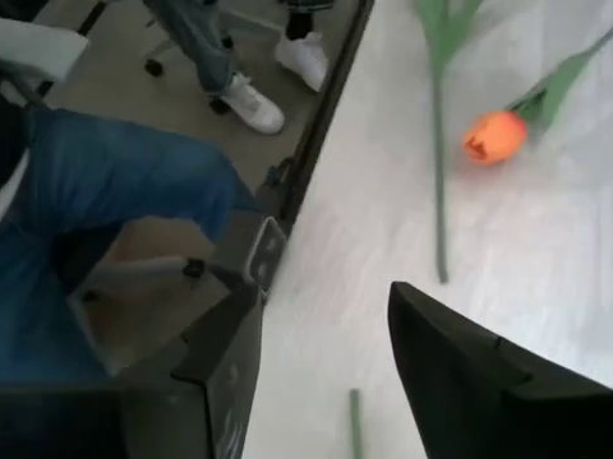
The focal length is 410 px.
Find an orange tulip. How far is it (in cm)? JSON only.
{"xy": [496, 135], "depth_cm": 26.6}
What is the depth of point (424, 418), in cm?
8.4
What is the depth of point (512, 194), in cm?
28.2
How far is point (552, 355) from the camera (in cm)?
23.5
